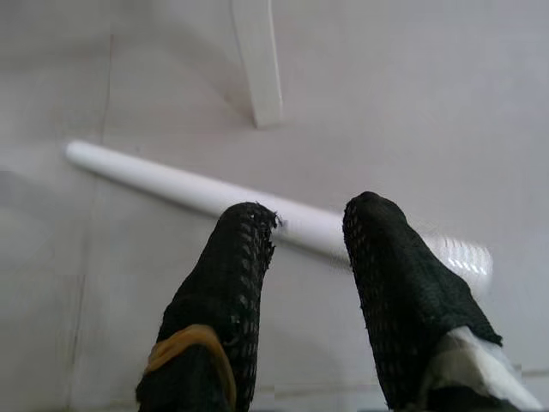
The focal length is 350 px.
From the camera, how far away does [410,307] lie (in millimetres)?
61

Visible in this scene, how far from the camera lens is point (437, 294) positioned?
60 mm

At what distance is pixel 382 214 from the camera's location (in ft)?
0.269

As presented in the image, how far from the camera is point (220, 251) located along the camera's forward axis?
0.072 m

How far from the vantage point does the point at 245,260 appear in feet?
0.236

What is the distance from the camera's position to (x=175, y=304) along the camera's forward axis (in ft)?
0.209

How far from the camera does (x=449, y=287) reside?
6.1cm

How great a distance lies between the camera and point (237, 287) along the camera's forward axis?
0.212ft

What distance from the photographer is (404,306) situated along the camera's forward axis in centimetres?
6.2

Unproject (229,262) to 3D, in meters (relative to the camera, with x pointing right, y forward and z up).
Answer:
(-0.009, 0.070, -0.012)
